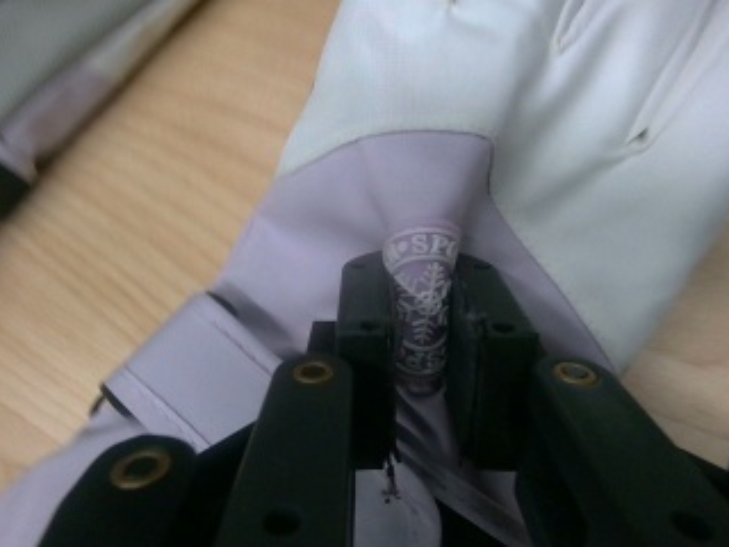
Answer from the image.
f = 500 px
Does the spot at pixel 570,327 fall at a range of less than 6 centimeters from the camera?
no
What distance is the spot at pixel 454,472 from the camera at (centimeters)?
approx. 9.2 centimeters
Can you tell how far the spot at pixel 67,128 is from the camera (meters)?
approx. 0.172 meters
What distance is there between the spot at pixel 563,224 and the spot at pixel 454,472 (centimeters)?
approx. 5.9 centimeters
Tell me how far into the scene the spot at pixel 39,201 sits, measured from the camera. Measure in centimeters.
approx. 17.4 centimeters
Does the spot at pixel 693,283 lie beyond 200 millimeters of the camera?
no
